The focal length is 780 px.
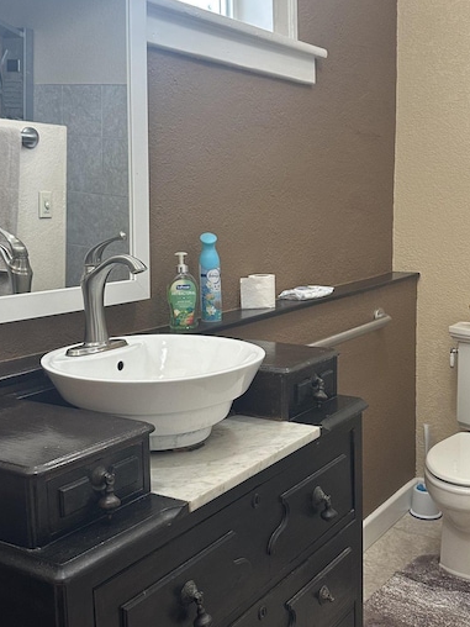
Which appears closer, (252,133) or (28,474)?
(28,474)

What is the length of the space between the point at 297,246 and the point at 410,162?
0.86 metres

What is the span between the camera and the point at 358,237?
2884 mm

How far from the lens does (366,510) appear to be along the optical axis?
288 centimetres

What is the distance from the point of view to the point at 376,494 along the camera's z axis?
2942mm

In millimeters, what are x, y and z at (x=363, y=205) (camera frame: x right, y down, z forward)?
(477, -401, 2909)

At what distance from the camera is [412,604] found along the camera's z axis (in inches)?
96.9

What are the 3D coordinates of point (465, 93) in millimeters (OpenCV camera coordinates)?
(871, -830, 2952)

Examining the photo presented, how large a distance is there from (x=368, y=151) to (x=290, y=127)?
0.57m

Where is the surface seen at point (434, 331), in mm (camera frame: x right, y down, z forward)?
(808, 73, 3152)

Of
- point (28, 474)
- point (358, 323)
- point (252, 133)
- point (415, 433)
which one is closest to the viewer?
point (28, 474)

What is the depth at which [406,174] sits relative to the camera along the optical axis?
10.2 feet

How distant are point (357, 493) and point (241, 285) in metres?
0.70

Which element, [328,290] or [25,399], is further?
[328,290]

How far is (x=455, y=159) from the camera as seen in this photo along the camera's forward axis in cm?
300

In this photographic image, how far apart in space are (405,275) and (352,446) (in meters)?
1.43

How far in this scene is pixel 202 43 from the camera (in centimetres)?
204

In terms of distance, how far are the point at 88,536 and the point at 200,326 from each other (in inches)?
35.7

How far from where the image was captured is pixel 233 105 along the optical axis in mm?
2194

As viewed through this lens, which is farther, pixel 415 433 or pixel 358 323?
pixel 415 433

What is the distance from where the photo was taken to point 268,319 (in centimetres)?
220

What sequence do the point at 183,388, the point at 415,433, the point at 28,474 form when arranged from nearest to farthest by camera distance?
the point at 28,474, the point at 183,388, the point at 415,433

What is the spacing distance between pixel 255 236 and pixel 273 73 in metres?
0.48
